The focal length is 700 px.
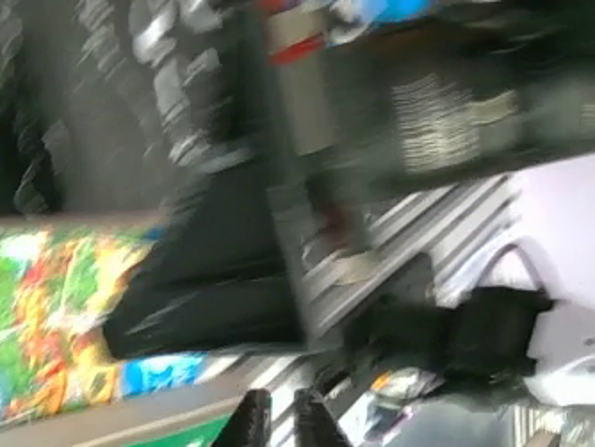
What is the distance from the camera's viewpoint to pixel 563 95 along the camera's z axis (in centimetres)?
21.8

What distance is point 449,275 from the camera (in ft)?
2.30

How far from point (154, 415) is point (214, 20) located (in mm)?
229

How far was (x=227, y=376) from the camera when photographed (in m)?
0.41

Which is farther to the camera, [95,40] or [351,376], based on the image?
[351,376]

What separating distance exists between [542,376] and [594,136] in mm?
272

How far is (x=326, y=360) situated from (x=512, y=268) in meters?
0.39

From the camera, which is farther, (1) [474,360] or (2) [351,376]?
(2) [351,376]

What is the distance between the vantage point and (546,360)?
1.496 feet

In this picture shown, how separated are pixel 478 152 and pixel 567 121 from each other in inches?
1.11

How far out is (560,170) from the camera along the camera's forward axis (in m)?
0.77

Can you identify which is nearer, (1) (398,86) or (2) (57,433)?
(1) (398,86)

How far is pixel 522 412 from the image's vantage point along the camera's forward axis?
2.932 ft

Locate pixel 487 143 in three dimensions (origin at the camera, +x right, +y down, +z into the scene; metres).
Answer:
(0.061, -0.025, 0.226)

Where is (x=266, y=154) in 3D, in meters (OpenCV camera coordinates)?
(-0.008, -0.018, 0.193)

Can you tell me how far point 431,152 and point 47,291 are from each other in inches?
7.06

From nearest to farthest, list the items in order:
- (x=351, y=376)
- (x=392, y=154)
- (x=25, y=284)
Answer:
1. (x=392, y=154)
2. (x=25, y=284)
3. (x=351, y=376)

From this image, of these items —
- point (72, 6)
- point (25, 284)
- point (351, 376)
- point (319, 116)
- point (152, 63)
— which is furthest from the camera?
point (351, 376)

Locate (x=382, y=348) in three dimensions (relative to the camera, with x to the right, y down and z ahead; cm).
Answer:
(6.8, 10.1, 55.3)

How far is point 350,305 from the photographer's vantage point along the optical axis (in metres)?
0.56

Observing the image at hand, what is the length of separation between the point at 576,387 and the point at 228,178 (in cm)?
33.3

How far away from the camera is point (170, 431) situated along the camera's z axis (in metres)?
0.34

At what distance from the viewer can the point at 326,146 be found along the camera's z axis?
20.6 cm
